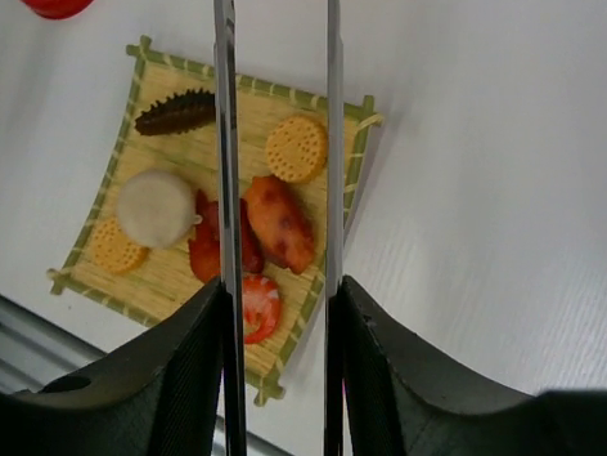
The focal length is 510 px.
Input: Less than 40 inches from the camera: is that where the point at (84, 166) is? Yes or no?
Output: Yes.
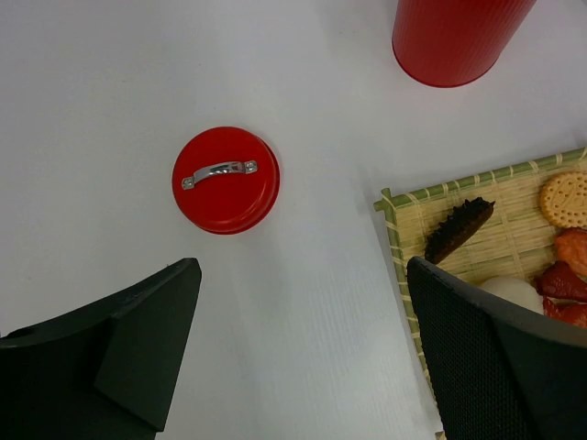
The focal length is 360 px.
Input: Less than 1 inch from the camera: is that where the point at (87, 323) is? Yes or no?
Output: No.
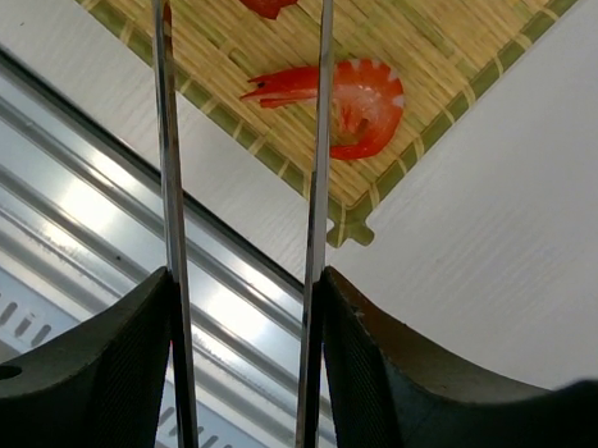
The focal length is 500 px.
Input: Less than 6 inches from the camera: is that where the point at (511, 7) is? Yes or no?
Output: No.
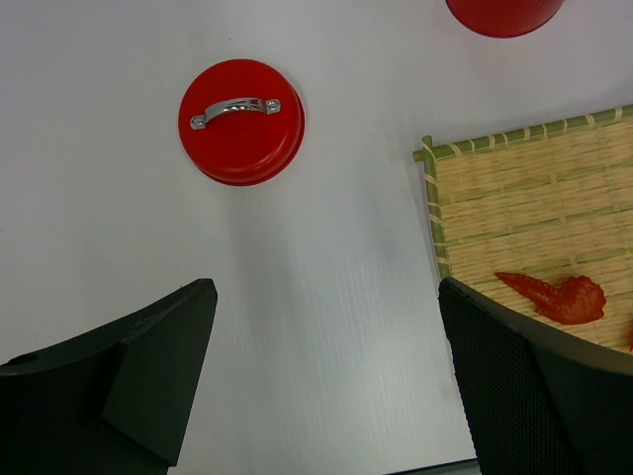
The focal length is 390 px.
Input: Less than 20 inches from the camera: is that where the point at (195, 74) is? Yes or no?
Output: Yes.
